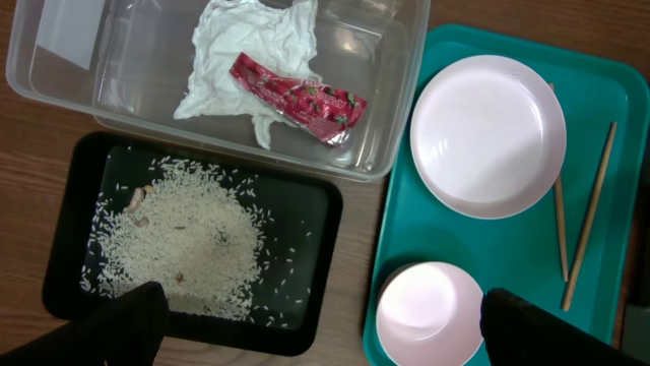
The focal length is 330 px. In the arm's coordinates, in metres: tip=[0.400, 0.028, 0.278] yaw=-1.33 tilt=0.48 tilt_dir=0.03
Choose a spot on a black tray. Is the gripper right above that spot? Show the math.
Black tray: pixel (303, 199)
Where the gripper would land: (298, 216)
Gap right in the picture ≈ 0.005 m
Gap up in the picture ≈ 0.019 m
Picture right, in the arm's axes = (cos(yaw), sin(yaw)) = (cos(-1.33), sin(-1.33)) = (0.238, -0.971)
Picture up, in the arm's axes = (-sin(yaw), cos(yaw)) = (0.971, 0.238)
Move = gap right × picture right + gap up × picture up = 0.005 × (0.238, -0.971) + 0.019 × (0.971, 0.238) = (0.020, 0.000) m
New position = tip + move = (0.400, 0.028) + (0.020, 0.000) = (0.420, 0.028) m
Length of the move = √(0.020² + 0.000²) = 0.02000 m
Lined up (within 0.02 m)? 0.02000 ≥ 0.02, so no
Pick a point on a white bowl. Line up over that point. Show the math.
White bowl: pixel (489, 128)
Where the gripper would land: (298, 216)
Gap right in the picture ≈ 0.224 m
Gap up in the picture ≈ 0.106 m
Picture right, in the arm's axes = (cos(yaw), sin(yaw)) = (cos(-1.33), sin(-1.33)) = (0.238, -0.971)
Picture up, in the arm's axes = (-sin(yaw), cos(yaw)) = (0.971, 0.238)
Move = gap right × picture right + gap up × picture up = 0.224 × (0.238, -0.971) + 0.106 × (0.971, 0.238) = (0.156, -0.192) m
New position = tip + move = (0.400, 0.028) + (0.156, -0.192) = (0.556, -0.164) m
Length of the move = √(0.156² + (-0.192)²) = 0.247 m
Lined up before the move (within 0.02 m)? 0.247 ≥ 0.02, so no
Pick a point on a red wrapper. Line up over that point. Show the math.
Red wrapper: pixel (323, 108)
Where the gripper would land: (298, 216)
Gap right in the picture ≈ 0.023 m
Gap up in the picture ≈ 0.115 m
Picture right, in the arm's axes = (cos(yaw), sin(yaw)) = (cos(-1.33), sin(-1.33)) = (0.238, -0.971)
Picture up, in the arm's axes = (-sin(yaw), cos(yaw)) = (0.971, 0.238)
Move = gap right × picture right + gap up × picture up = 0.023 × (0.238, -0.971) + 0.115 × (0.971, 0.238) = (0.117, 0.005) m
New position = tip + move = (0.400, 0.028) + (0.117, 0.005) = (0.517, 0.033) m
Length of the move = √(0.117² + 0.005²) = 0.117 m
Lined up before the move (within 0.02 m)? 0.117 ≥ 0.02, so no
